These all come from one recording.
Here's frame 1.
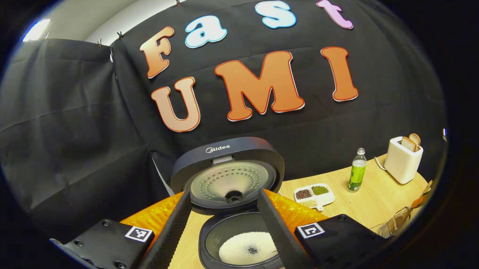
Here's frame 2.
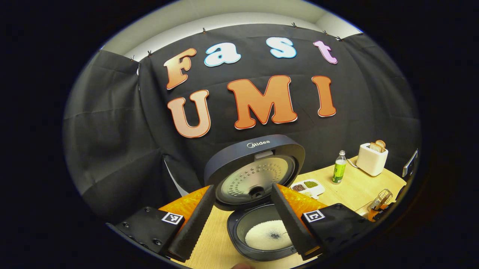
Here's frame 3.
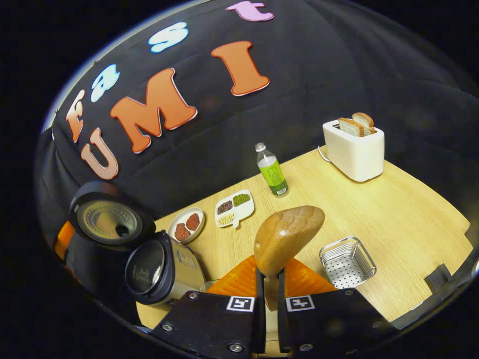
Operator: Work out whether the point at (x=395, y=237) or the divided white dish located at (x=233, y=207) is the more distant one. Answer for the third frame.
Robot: the divided white dish located at (x=233, y=207)
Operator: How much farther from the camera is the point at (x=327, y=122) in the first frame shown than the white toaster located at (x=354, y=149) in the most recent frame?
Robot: 28.0 cm
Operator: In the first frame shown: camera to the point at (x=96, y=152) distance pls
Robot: 49.5 cm
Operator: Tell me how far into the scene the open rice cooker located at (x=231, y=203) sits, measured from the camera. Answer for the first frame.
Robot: 32.0 cm
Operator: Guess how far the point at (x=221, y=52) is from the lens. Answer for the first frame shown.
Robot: 59.9 cm
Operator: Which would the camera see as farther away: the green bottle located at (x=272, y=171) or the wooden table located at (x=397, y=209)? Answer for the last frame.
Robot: the green bottle
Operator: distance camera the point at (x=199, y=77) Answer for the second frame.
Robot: 61.5 cm
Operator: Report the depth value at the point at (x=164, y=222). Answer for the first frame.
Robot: 7.9 cm
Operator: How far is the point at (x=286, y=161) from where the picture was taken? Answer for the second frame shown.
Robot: 23.0 cm
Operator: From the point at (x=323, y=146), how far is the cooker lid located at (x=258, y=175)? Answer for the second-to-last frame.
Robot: 61.5 cm
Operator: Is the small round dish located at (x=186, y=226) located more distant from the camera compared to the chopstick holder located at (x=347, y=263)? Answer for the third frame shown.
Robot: yes
